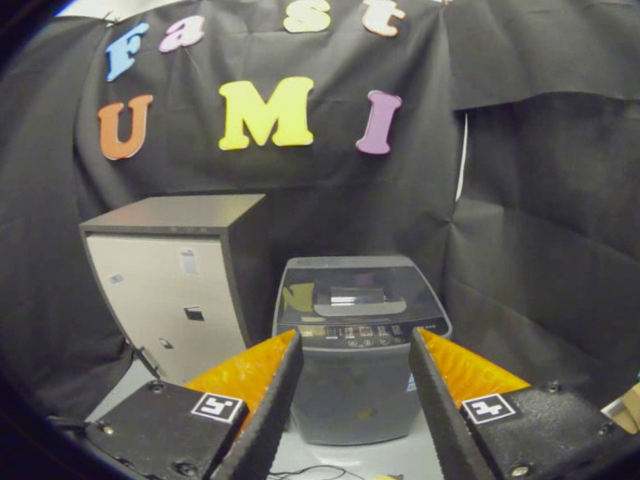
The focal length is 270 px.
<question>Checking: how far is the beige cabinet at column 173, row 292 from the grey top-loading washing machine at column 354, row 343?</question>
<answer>~36.9 centimetres</answer>
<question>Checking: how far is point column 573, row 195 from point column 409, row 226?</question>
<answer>~68.6 centimetres</answer>
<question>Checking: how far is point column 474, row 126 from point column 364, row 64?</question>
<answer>~51.4 centimetres</answer>
